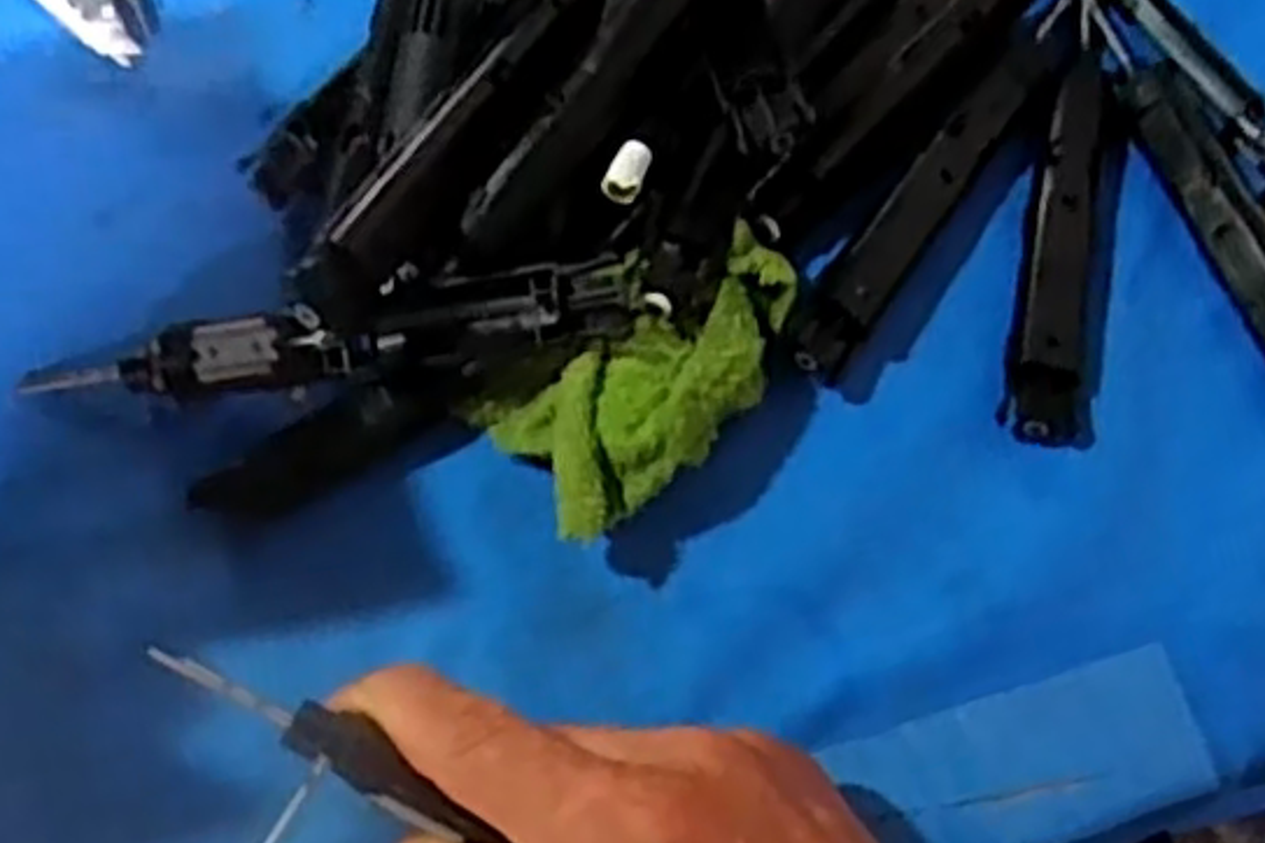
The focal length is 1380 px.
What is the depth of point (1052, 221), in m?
0.41
